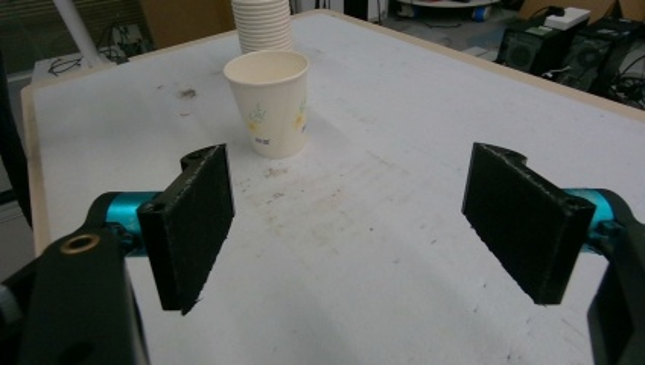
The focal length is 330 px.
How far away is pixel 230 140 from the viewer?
34.0cm

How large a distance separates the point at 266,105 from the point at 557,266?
0.235 m

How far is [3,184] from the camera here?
4.234 ft

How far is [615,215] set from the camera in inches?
2.96

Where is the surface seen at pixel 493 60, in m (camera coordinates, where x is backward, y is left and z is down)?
(-1.616, -0.842, -0.600)

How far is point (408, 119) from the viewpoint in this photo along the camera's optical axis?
35.5 centimetres

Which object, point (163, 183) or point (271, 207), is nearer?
point (271, 207)

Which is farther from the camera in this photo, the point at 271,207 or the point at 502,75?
the point at 502,75

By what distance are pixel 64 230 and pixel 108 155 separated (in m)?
0.097

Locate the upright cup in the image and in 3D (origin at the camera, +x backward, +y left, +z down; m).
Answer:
(271, 104), at (-0.270, 0.042, -0.064)

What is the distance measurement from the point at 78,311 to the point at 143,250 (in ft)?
0.092

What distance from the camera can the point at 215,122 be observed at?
1.210ft

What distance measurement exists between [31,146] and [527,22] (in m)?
1.699

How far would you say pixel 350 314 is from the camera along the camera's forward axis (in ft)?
0.649

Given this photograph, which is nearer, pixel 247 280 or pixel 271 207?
pixel 247 280

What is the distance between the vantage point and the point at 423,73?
43.5 centimetres

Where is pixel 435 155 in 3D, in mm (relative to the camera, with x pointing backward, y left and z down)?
(-306, -105, -24)

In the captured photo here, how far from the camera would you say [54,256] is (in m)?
0.063
